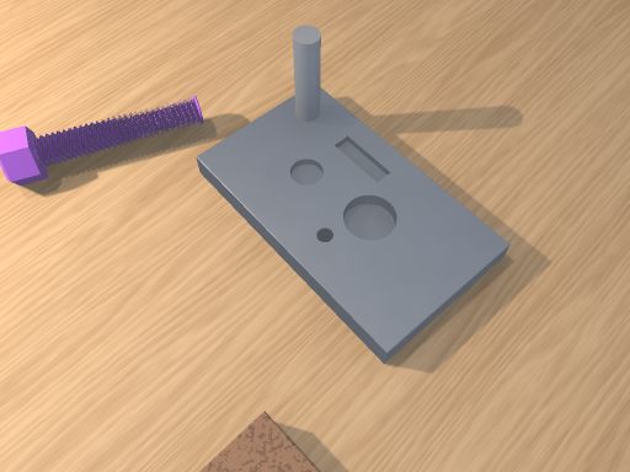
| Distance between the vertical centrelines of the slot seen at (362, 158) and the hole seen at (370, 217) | 43 mm |
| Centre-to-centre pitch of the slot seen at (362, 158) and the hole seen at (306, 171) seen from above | 36 mm |
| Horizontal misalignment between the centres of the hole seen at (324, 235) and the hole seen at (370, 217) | 29 mm |
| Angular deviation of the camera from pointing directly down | 31° |
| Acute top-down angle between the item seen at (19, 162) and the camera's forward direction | 70° |
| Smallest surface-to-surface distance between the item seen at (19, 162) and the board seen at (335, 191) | 23 mm |
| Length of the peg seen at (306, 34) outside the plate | 63 mm |
